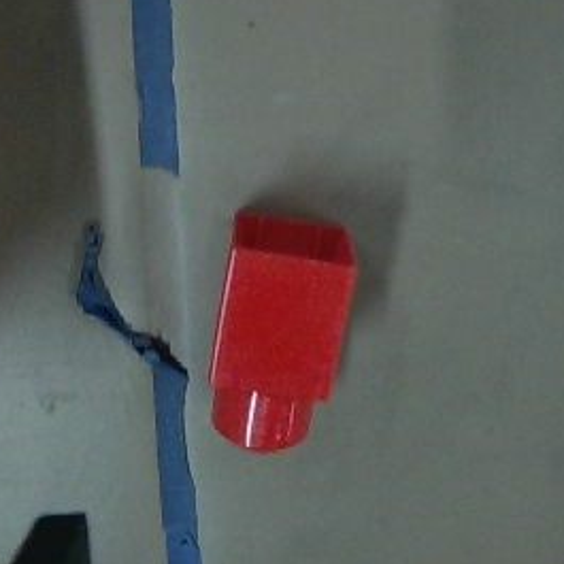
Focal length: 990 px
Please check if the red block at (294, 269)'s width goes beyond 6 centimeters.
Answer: no
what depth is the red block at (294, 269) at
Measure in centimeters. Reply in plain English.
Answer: The red block at (294, 269) sits 23.8 centimeters from the camera.
